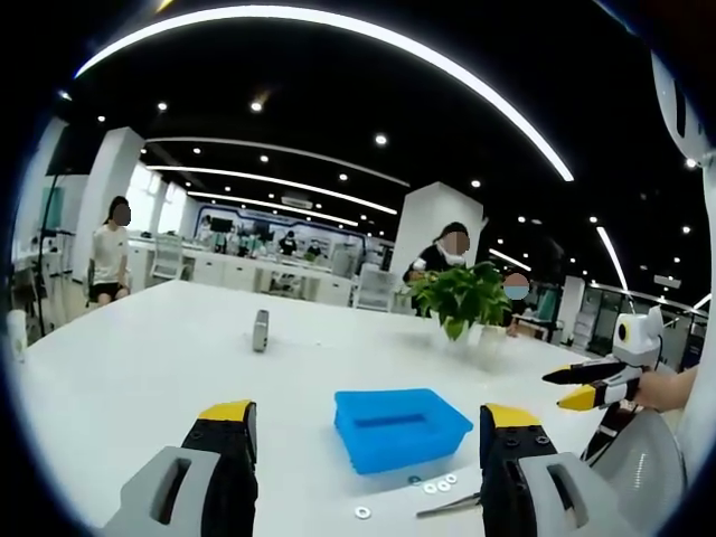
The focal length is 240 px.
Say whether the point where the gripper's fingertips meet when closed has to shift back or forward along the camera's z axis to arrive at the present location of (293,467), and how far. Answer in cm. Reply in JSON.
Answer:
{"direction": "forward", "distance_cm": 8.3}

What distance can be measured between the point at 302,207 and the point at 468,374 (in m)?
5.172

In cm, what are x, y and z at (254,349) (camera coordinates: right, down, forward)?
(-25.7, 12.7, 46.5)

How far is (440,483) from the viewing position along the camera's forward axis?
20.4cm

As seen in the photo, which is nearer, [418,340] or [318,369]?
[318,369]

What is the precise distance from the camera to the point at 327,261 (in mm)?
5124

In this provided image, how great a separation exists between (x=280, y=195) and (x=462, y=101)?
4.492 m

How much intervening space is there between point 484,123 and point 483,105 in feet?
0.879

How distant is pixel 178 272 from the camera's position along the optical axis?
2074mm

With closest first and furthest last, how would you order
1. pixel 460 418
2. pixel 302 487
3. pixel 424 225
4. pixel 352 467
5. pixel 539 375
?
pixel 302 487, pixel 352 467, pixel 460 418, pixel 539 375, pixel 424 225

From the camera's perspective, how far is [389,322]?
106.2cm

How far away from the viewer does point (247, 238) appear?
490.8 cm

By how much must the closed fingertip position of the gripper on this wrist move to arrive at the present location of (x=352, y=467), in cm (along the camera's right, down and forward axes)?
(-2.5, 14.7, 10.6)

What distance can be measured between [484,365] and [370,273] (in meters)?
2.317

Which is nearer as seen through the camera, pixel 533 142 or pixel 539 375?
pixel 539 375

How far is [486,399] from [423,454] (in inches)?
11.30

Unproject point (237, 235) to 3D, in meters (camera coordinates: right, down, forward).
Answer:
(-3.152, -1.330, 4.835)

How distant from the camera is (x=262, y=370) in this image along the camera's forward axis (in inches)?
15.55

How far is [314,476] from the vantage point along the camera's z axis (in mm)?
194

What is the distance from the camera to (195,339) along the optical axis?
1.355 feet

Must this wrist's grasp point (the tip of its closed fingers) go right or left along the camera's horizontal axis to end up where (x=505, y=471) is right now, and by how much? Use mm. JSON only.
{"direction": "right", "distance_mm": 41}

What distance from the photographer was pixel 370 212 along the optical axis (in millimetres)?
4991

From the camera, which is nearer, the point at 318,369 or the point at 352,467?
the point at 352,467

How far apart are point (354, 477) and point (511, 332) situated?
1.526 metres

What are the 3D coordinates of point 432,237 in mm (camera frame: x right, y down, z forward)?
(850, -748, 3141)

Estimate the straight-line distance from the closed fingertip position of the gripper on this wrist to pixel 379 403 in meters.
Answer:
0.237

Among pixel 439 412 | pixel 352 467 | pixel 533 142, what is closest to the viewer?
pixel 352 467
